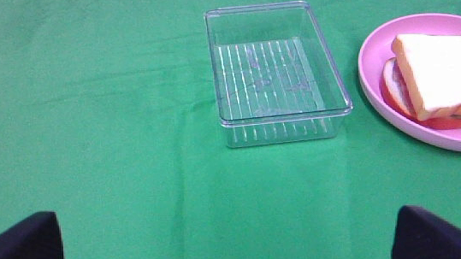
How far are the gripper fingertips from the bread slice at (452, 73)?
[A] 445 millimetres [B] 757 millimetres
A
